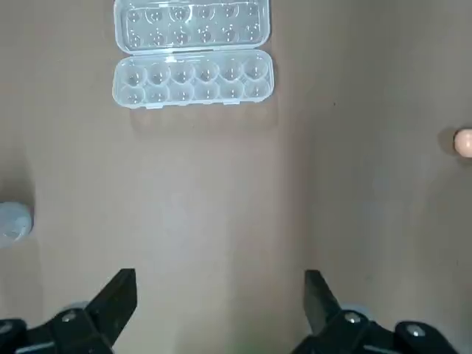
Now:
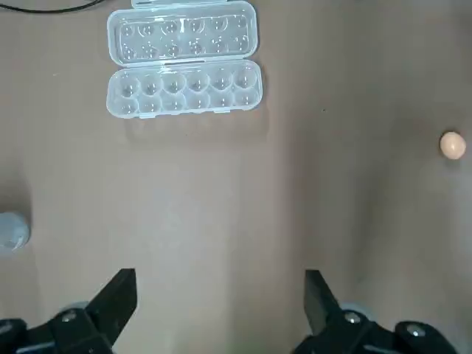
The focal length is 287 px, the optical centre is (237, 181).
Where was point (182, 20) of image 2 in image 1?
[191, 6]
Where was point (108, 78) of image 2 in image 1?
[114, 66]
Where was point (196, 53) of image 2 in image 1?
[205, 41]
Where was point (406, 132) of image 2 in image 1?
[419, 128]
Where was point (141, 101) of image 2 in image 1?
[148, 90]
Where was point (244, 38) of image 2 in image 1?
[255, 27]
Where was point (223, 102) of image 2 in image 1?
[232, 93]
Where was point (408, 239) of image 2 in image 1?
[416, 237]
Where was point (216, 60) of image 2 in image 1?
[226, 49]
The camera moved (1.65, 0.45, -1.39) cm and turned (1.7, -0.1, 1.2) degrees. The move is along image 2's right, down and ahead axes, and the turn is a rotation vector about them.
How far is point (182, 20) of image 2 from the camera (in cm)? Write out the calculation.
In image 1: (191, 6)
Lens distortion: small
Without the rotation = (191, 6) rotated by (-1.7, 0.1, -1.2) degrees = (189, 18)
Disparity in x = 189 - 182 = 7 px, too small to triangulate
Depth by eye ≈ 58.8 cm
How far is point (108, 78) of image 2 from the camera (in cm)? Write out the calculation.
In image 1: (114, 66)
Lens distortion: small
Without the rotation = (114, 66) rotated by (-1.7, 0.1, -1.2) degrees = (114, 78)
Disparity in x = 114 - 108 = 6 px, too small to triangulate
Depth by eye ≈ 60.5 cm
